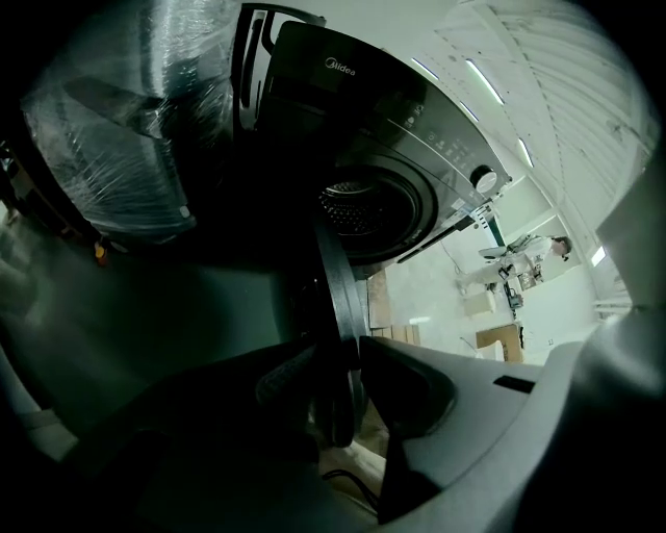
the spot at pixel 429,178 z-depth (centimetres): 29.1
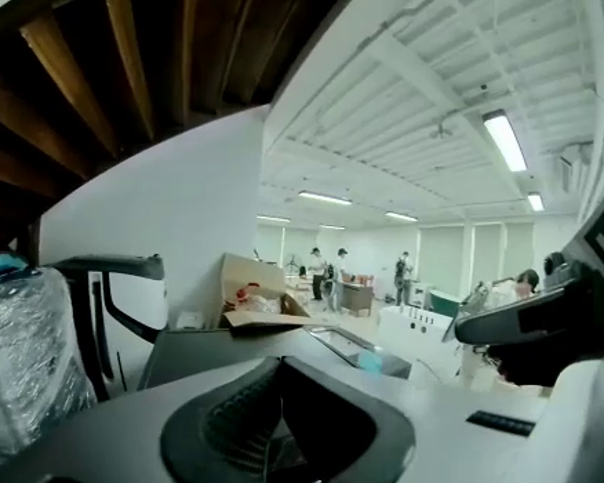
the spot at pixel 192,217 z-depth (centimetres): 144.7
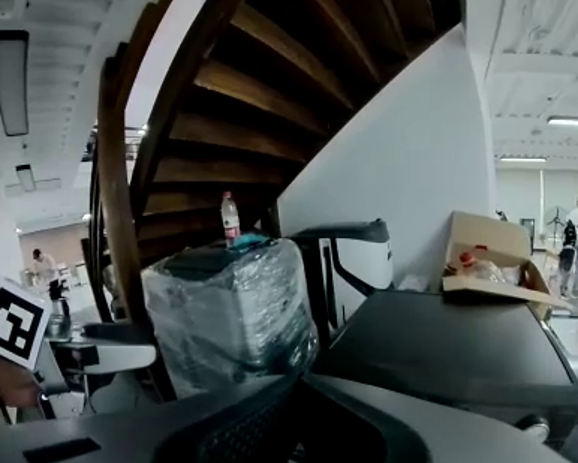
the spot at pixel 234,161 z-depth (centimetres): 152.8
